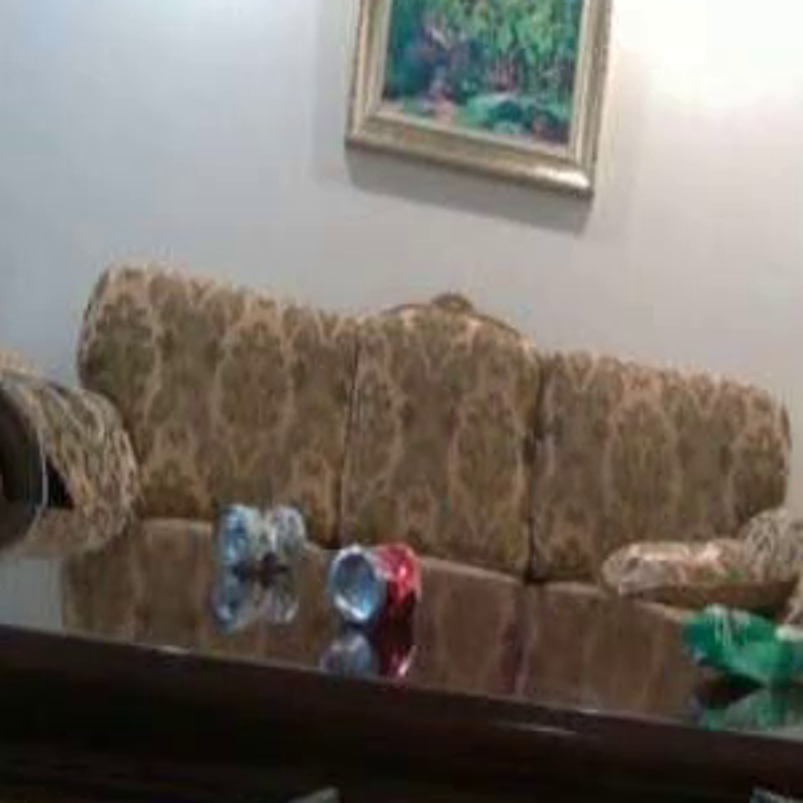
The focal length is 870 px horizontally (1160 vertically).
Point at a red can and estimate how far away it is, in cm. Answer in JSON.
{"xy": [372, 582], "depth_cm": 80.8}
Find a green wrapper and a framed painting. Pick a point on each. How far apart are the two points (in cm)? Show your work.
Green wrapper: at (726, 638), depth ≈ 83.9 cm
Framed painting: at (484, 17), depth ≈ 274.3 cm
Gap across the image ≈ 132.1 cm
Depth gap = 274.3 − 83.9 = 190.4 cm
Distance = √(gap across the image² + depth gap²) = √(132.1² + 190.4²) = 231.7 cm
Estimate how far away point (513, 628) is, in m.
0.932
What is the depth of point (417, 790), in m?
0.645
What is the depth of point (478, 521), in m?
2.433
